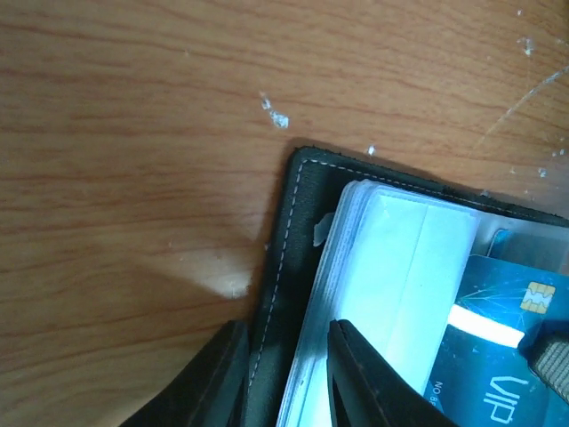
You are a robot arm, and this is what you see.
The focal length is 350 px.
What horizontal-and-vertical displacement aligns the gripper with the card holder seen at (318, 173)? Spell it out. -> right by one centimetre, up by four centimetres
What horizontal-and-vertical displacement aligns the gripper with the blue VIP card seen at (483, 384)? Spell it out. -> right by seven centimetres, down by three centimetres
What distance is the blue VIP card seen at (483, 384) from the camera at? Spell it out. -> twelve centimetres
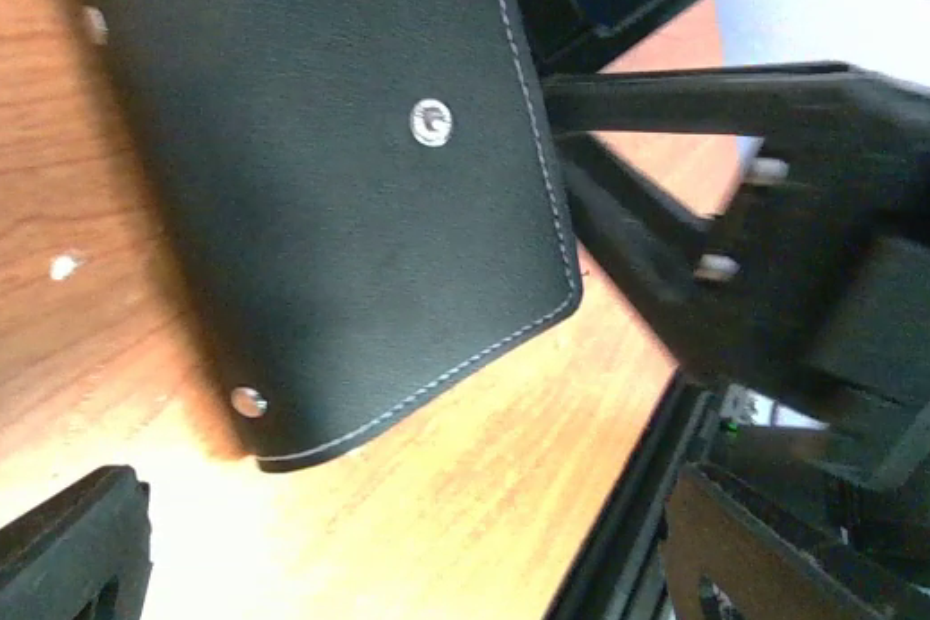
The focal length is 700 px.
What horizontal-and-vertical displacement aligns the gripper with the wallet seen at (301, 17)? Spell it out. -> left by two centimetres, up by six centimetres
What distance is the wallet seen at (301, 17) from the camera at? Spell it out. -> twelve centimetres
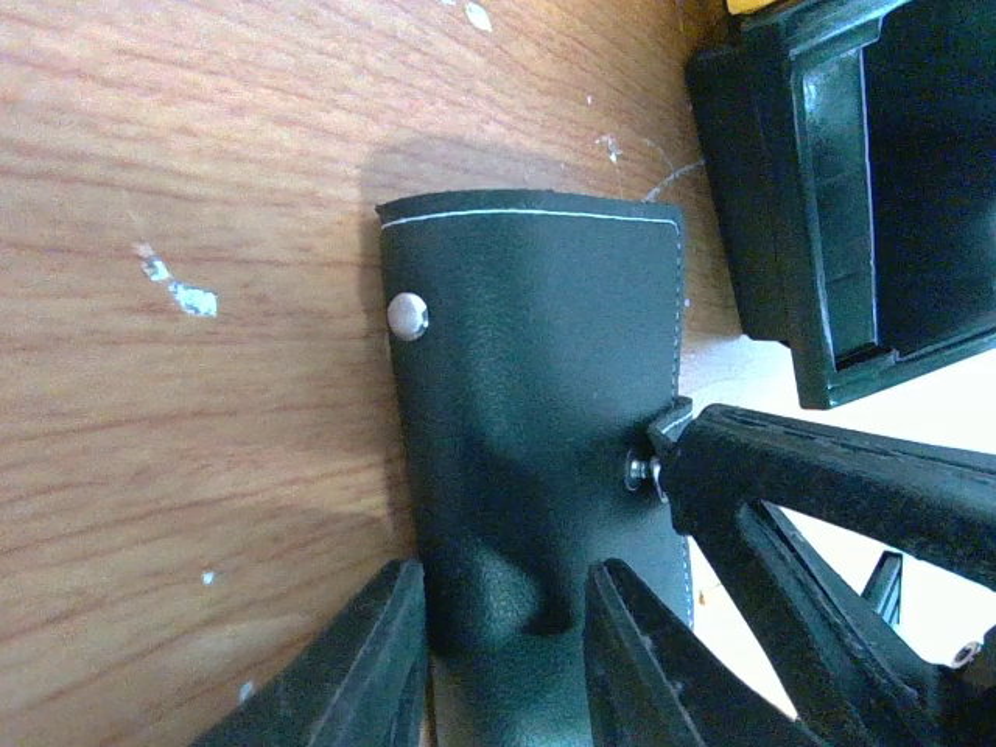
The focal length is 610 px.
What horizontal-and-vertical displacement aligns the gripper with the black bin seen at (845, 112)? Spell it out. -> right by eight centimetres, up by seven centimetres
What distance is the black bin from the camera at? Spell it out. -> fifteen centimetres
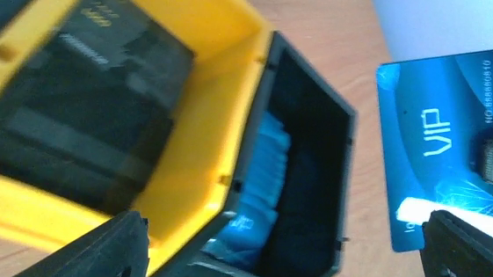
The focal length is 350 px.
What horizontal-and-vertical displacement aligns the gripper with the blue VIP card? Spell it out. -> right by seven centimetres, up by one centimetre
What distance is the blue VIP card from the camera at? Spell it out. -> fifteen centimetres
